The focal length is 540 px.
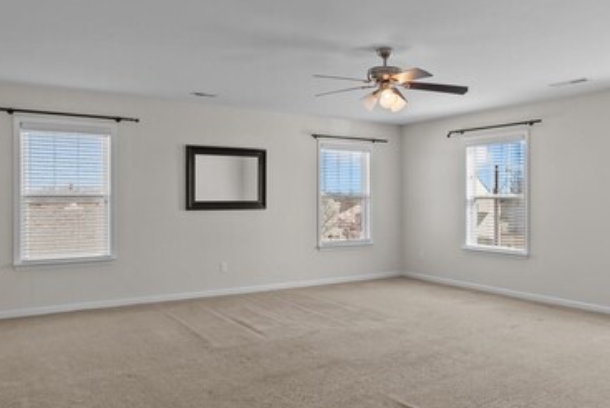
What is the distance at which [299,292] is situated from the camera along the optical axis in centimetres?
706

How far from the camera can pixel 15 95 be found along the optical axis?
18.5 ft

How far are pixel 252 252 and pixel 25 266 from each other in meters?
2.75

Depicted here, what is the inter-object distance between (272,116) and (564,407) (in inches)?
205

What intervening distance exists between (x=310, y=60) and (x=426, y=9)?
140cm

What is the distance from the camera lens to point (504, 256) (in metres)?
7.00

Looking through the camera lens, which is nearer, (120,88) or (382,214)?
(120,88)

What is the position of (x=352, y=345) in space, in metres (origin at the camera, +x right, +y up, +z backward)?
(0.40, -1.22, -4.53)

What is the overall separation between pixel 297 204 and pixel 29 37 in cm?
415

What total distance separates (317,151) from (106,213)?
120 inches

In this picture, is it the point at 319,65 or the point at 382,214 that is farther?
the point at 382,214

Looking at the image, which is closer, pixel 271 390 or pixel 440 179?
pixel 271 390

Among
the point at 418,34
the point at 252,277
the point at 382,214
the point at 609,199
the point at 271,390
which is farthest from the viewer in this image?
the point at 382,214

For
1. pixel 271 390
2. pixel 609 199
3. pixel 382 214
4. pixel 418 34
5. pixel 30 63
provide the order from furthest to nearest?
pixel 382 214 → pixel 609 199 → pixel 30 63 → pixel 418 34 → pixel 271 390

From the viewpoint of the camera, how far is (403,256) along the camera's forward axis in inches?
340

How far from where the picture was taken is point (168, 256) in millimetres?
6505

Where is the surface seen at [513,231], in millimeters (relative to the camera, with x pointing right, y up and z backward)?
(2686, -368, -6986)

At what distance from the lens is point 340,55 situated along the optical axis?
15.3 ft

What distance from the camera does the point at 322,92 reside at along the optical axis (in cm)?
609

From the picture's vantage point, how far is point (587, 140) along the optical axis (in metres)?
6.13

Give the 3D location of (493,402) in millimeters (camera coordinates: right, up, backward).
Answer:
(1162, -1227, -3258)

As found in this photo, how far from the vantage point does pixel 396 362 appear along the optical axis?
4070 millimetres

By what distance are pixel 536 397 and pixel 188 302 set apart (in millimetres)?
4175
